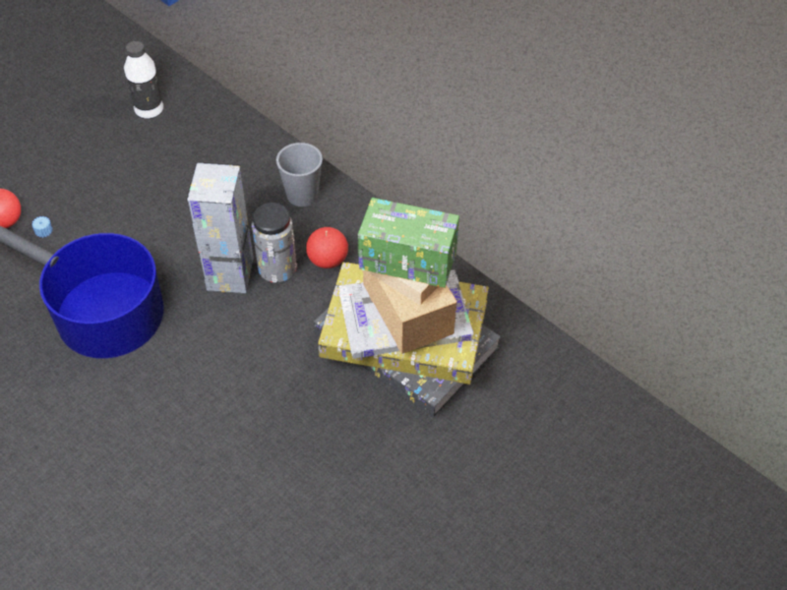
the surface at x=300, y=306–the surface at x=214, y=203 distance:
0.8 ft
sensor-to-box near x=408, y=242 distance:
4.8 ft
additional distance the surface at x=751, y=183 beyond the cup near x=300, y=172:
3.0 ft
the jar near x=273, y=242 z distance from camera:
5.5 ft
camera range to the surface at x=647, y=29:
10.3 ft
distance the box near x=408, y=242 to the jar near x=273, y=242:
1.0 ft
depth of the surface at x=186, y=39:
10.2 ft
